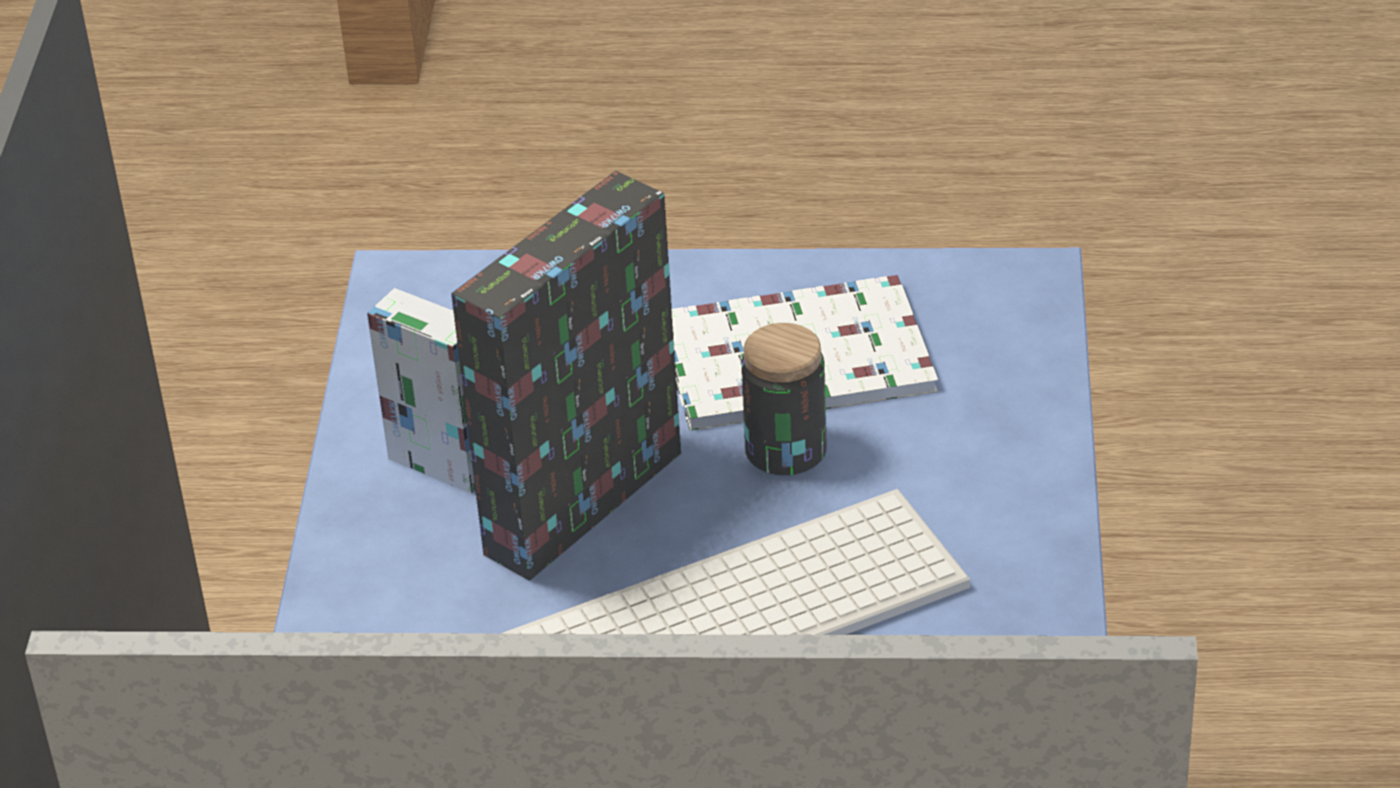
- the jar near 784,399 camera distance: 274 cm
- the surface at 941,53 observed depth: 483 cm
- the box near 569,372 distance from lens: 264 cm
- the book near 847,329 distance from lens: 294 cm
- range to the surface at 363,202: 461 cm
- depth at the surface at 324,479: 283 cm
